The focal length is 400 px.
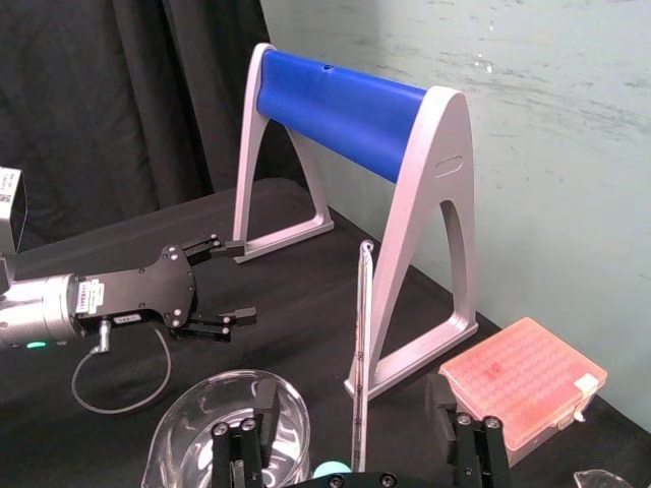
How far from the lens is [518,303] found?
767 mm

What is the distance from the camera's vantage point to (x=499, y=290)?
79.5cm

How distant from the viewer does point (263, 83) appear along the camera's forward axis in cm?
46.2

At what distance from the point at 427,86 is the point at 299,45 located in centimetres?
49.9

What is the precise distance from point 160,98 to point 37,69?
0.324m

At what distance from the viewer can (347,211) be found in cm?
122.9

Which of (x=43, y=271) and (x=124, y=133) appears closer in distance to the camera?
(x=43, y=271)

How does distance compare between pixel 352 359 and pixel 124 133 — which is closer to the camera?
pixel 352 359

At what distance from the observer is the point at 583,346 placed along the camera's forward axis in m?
0.674

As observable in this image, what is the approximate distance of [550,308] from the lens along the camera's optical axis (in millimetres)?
706

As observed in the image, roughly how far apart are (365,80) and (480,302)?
2.183 ft

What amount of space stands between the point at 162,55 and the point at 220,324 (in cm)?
75.9

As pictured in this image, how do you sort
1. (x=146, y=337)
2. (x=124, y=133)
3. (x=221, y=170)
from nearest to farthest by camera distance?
(x=146, y=337) < (x=221, y=170) < (x=124, y=133)

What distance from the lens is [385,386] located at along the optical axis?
0.389m

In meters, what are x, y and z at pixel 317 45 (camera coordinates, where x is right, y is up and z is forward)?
(-0.030, 0.530, 1.027)

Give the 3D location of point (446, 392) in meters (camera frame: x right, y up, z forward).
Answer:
(0.047, -0.057, 0.161)

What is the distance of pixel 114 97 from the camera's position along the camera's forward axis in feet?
3.133
